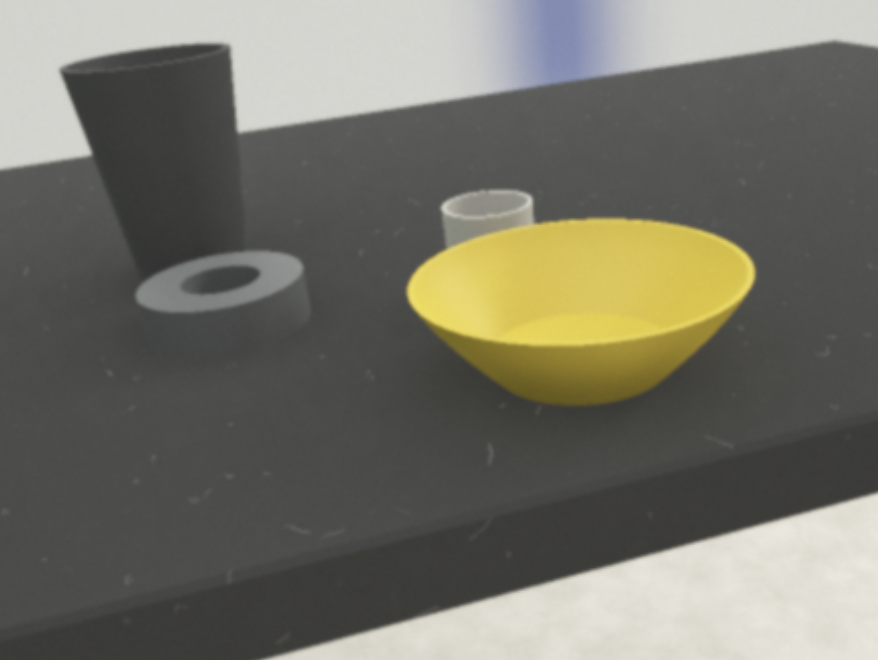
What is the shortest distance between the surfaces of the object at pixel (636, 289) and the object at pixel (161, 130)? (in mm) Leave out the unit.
135

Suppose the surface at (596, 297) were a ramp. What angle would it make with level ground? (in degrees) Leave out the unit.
48

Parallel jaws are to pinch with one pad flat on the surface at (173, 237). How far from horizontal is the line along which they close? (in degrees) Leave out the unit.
7

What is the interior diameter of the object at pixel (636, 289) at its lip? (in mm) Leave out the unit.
107

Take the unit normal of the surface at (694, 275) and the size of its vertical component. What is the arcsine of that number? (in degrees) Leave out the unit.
37

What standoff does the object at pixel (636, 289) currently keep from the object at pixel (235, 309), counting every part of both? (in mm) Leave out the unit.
64

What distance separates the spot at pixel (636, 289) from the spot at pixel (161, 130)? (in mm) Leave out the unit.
208

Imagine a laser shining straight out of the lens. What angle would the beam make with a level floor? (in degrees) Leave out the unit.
23

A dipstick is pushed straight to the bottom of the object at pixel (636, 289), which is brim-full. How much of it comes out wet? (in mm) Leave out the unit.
28

